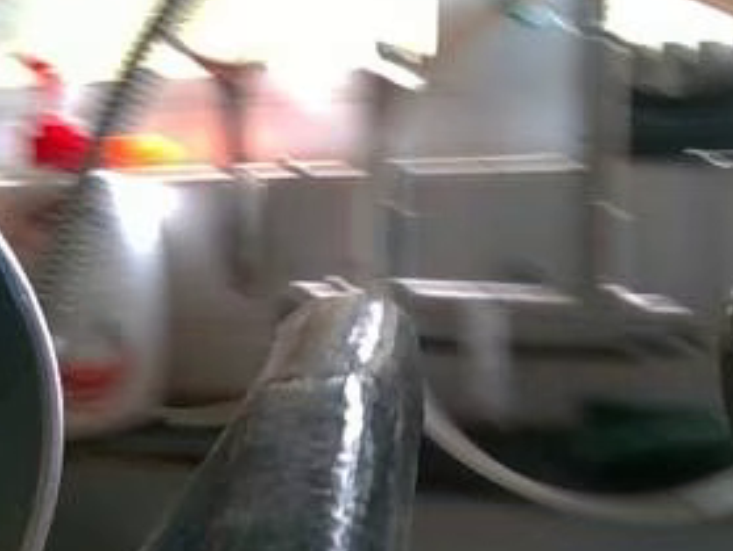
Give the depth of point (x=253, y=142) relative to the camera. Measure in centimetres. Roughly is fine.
56
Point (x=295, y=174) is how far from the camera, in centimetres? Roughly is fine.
54
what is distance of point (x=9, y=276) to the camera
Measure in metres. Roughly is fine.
0.25
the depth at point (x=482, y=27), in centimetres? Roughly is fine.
46
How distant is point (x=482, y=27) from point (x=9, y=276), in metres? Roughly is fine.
0.27
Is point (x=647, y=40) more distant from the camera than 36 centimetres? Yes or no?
Yes
